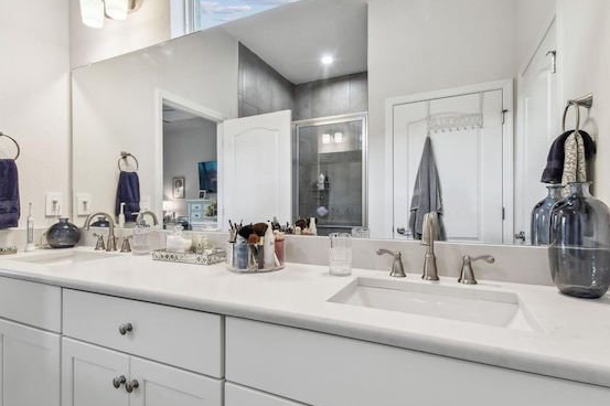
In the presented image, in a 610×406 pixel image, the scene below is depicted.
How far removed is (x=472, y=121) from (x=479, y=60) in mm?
201

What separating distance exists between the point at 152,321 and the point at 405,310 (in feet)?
2.38

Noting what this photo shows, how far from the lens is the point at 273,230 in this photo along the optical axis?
1.28 m

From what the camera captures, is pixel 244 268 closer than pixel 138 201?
Yes

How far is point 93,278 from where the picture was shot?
993 mm

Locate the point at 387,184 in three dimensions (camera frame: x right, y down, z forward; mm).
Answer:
(300, -65, 1173)

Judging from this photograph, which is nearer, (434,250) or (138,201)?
(434,250)

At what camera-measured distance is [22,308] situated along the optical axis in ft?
3.61

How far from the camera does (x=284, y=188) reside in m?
1.36

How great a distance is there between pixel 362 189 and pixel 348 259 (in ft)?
0.91

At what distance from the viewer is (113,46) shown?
72.6 inches

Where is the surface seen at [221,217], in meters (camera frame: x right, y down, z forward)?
(-0.39, 0.07, 1.49)

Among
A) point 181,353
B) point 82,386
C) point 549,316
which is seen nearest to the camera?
point 549,316

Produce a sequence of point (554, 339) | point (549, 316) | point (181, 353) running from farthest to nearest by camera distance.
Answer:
point (181, 353)
point (549, 316)
point (554, 339)

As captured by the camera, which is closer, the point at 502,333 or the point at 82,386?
the point at 502,333

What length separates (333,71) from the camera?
4.17ft

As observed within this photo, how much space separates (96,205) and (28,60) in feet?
2.76

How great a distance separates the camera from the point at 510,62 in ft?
3.43

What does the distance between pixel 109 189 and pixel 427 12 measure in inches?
72.0

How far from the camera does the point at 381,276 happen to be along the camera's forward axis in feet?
3.50

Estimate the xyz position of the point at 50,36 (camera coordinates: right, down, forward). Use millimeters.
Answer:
(-1458, -948, 1826)

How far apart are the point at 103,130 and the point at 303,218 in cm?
141

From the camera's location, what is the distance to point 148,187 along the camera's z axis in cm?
175
